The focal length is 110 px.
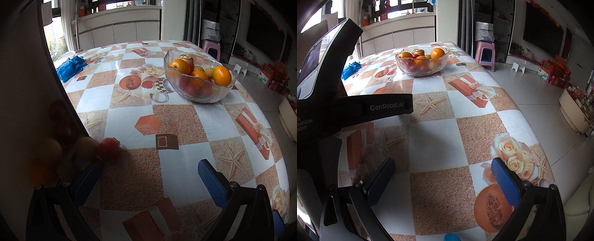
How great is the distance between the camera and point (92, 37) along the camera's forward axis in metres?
0.987

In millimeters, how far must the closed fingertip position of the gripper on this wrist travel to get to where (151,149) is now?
13

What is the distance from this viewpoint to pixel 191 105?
16.5 cm

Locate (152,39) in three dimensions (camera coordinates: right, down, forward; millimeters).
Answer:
(32, -1106, 1144)

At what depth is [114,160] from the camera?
11.4 cm

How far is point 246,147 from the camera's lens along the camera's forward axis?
0.388ft

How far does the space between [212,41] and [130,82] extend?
1.580 metres

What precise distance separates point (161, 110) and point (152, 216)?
0.423ft

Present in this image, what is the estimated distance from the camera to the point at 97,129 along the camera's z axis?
13.8cm

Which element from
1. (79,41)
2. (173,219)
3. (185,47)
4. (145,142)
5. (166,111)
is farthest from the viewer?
(79,41)

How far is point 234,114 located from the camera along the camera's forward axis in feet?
0.502

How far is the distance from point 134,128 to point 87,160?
0.068 meters

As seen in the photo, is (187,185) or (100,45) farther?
(100,45)

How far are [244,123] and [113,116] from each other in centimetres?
20.4

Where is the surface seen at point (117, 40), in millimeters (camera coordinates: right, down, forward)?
(-407, -1094, 1102)

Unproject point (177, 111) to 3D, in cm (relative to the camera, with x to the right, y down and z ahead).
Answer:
(3.9, -2.1, 15.6)

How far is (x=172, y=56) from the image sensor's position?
0.577ft

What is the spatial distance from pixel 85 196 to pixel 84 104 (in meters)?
0.148

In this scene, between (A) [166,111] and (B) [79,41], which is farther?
(B) [79,41]

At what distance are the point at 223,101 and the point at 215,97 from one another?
4.8 cm

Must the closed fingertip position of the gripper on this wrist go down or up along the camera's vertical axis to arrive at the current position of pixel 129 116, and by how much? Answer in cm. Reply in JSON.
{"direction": "up", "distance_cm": 4.8}

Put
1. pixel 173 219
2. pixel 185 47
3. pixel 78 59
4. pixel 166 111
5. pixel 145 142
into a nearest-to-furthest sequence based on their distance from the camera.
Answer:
pixel 173 219 → pixel 145 142 → pixel 166 111 → pixel 78 59 → pixel 185 47

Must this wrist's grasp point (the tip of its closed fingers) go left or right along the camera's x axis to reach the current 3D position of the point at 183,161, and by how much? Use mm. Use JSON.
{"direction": "right", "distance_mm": 35}

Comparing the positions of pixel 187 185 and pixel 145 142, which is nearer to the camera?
pixel 187 185

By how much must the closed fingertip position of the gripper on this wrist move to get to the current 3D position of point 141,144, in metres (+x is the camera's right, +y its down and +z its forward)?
(-0.008, -0.015, -0.004)

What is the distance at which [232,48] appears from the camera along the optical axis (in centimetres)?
128.5

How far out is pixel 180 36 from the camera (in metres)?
1.031
